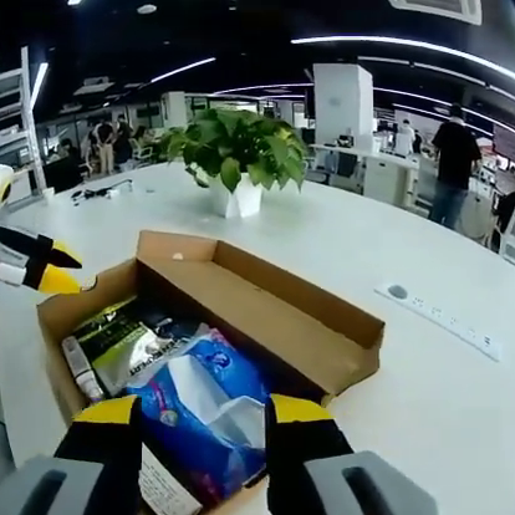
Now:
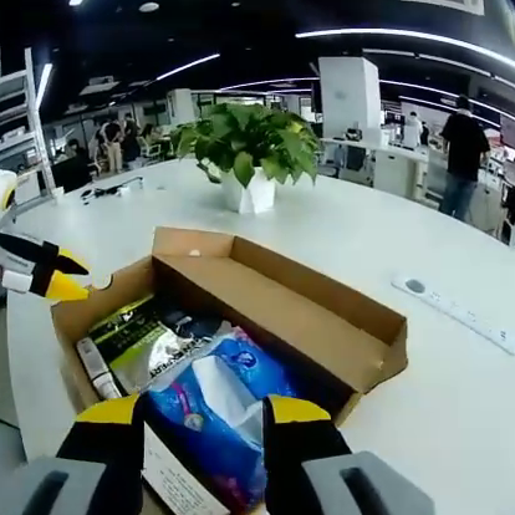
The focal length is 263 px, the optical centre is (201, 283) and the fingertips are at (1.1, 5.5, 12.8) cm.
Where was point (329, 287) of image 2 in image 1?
[308, 292]
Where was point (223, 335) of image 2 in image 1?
[200, 336]
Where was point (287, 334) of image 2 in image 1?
[263, 336]
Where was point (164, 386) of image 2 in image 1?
[142, 384]
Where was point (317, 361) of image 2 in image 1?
[290, 363]
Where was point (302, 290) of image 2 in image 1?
[282, 294]
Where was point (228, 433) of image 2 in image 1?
[200, 429]
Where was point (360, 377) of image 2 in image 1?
[332, 379]
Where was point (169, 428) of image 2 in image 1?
[146, 424]
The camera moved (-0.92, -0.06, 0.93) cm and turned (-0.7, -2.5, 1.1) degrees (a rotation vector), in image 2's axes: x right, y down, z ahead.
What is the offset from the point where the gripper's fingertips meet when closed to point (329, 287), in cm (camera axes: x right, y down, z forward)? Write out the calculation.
Same point in image 1: (308, 292)
Lens distortion: too large to triangulate
Estimated depth: about 31.6 cm
Right of the camera: about 16.8 cm
Down from the camera: about 0.5 cm
From the fingertips = (right, down, depth) - fingertips = (16.8, 0.5, 31.6) - (1.1, 5.5, 12.8) = (15.7, -5.0, 18.8) cm
Would closing now pinch that exact spot? no
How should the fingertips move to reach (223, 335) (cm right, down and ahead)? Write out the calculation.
Same point in image 1: (200, 336)
Lens distortion: small
With the camera's turn undone = (200, 336) rotated by (0.7, 2.5, -1.1) degrees = (212, 333)
Disparity in x = 212 - 223 = -11 px
Pixels from centre = 212 - 201 = 11 px
Depth = (focal length * move right - pixels from centre * move ahead) / disparity = (263 * (-0.92) - 11 * 0.93) / (-11) = (-241.96 - 10.23) / (-11) = -252.19 / (-11) = 22.9 cm
Right of the camera = (x - centre x) * depth / focal length = (223 - 201) * 22.9 / 263 = 1.9 cm
Down from the camera = (y - centre y) * depth / focal length = (335 - 283) * 22.9 / 263 = 4.5 cm
From the fingertips = (right, down, depth) - fingertips = (1.9, 4.5, 22.9) - (1.1, 5.5, 12.8) = (0.8, -1.0, 10.1) cm
Would closing now pinch that exact spot? no
